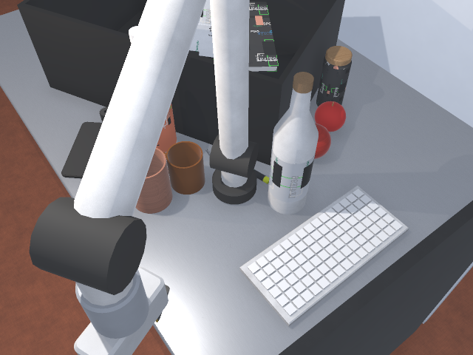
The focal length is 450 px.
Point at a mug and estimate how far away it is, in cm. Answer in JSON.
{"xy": [188, 175], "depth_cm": 86.9}
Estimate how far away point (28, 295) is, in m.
1.745
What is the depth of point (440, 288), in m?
1.164
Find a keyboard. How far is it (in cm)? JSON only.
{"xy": [322, 254], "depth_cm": 80.9}
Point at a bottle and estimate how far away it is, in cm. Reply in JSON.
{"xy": [293, 150], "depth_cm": 74.2}
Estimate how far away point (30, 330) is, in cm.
165.7
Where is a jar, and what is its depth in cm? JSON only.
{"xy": [334, 75], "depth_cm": 97.9}
